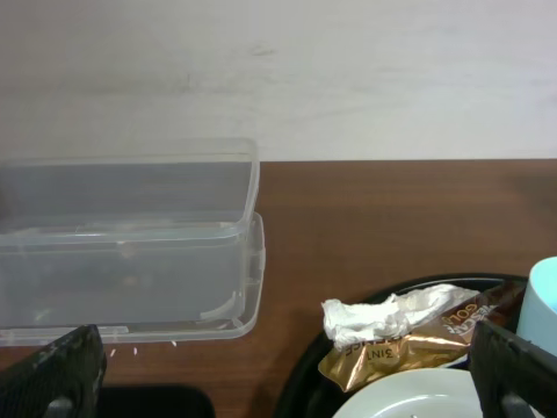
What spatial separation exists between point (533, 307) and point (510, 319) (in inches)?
1.47

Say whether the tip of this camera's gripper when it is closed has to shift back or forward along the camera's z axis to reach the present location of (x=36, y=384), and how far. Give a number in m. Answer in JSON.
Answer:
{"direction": "back", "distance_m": 0.023}

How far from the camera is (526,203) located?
19.19 inches

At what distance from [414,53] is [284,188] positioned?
0.897 feet

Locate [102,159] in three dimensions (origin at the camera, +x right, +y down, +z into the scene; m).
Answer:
(-0.200, -0.056, 0.435)

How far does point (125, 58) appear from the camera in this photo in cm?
55.8

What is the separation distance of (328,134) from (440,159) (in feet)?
0.633

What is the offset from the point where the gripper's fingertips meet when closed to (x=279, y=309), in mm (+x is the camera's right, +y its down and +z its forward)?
(-1, 56, 243)

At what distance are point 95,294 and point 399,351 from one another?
9.31 inches

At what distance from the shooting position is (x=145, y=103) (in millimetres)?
590

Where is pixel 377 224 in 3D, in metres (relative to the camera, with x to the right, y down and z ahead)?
(0.120, 0.019, 0.453)

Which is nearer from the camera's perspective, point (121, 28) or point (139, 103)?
point (121, 28)

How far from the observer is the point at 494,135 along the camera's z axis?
598 millimetres

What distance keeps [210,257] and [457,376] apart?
0.190 meters

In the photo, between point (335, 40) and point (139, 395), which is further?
point (335, 40)

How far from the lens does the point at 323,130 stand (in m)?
0.602

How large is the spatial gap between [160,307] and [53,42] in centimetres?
45.7

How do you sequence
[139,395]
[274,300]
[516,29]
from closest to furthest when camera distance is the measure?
[139,395] → [274,300] → [516,29]

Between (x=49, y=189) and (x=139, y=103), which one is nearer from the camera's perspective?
(x=49, y=189)

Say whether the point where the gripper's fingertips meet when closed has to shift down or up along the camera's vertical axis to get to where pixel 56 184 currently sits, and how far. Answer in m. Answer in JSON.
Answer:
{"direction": "up", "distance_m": 0.063}

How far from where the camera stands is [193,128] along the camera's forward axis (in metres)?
0.606

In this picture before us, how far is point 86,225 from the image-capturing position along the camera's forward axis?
0.465 meters

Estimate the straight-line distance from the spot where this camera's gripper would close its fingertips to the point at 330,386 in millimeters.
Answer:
191

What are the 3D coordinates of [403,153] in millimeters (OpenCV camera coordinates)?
(207, -91, 617)

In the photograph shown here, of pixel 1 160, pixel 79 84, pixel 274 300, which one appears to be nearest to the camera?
pixel 274 300

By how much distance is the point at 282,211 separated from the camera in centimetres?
48.7

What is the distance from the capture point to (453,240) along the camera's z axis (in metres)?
0.420
